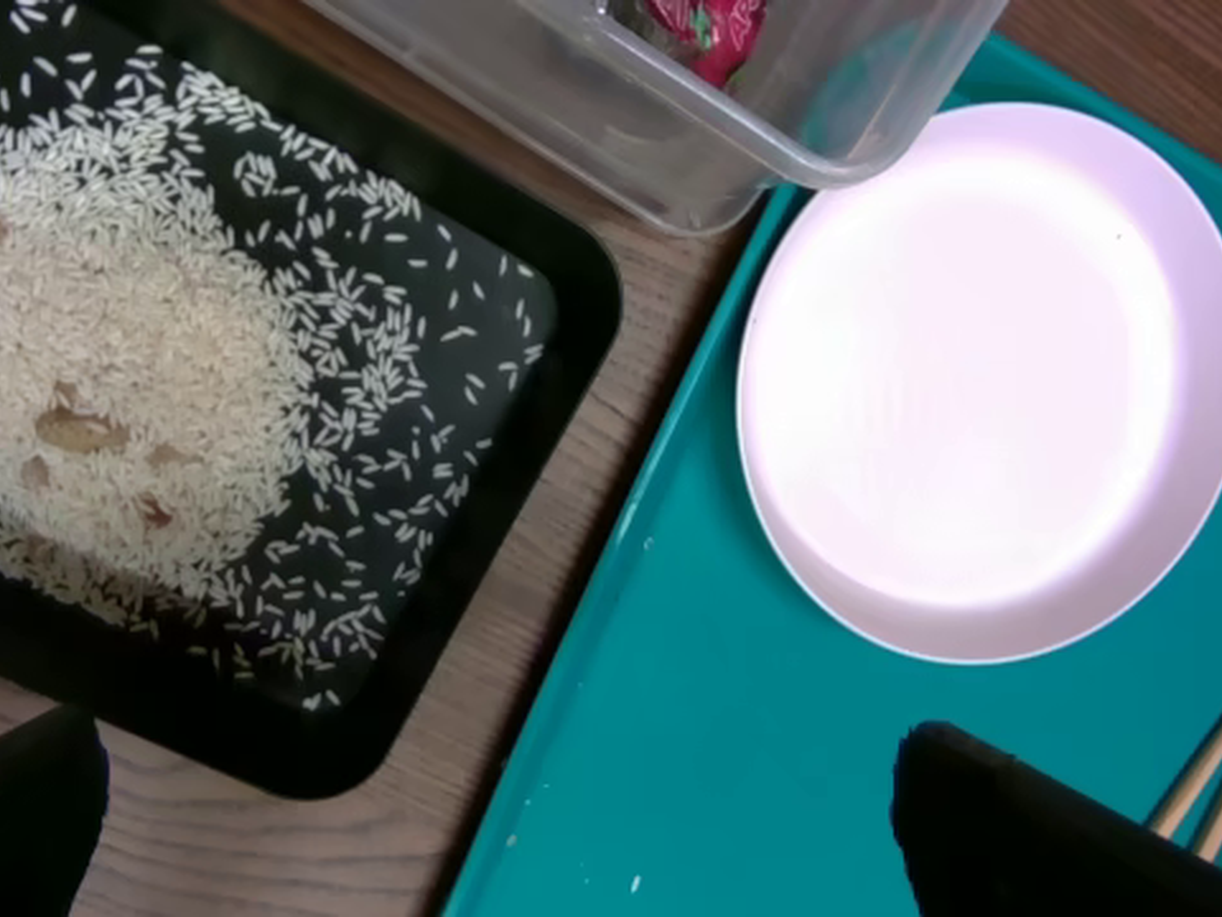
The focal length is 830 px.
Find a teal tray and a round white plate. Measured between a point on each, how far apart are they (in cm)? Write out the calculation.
Teal tray: at (691, 801), depth ≈ 30.1 cm
Round white plate: at (996, 355), depth ≈ 29.2 cm
Gap across the image ≈ 19.4 cm
Depth gap = 30.1 - 29.2 = 0.9 cm
Straight-line distance = sqrt(gap across the image^2 + depth gap^2) = sqrt(19.4^2 + 0.9^2) = 19.4 cm
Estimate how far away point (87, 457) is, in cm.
25.7
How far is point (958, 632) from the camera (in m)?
0.293
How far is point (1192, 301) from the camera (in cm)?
28.3
